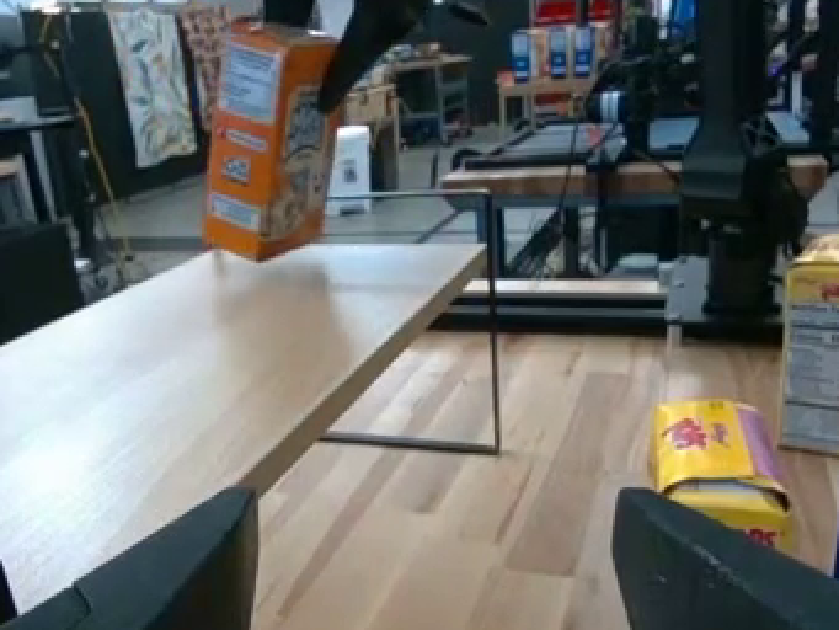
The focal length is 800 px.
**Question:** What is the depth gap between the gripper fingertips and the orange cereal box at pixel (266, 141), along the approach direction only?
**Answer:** About 352 mm along the axis.

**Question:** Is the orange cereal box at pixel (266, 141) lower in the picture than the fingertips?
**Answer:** No.

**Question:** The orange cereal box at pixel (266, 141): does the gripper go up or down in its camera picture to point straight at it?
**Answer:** Up, in the camera frame.

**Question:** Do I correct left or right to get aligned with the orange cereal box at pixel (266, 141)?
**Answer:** I'd say left.

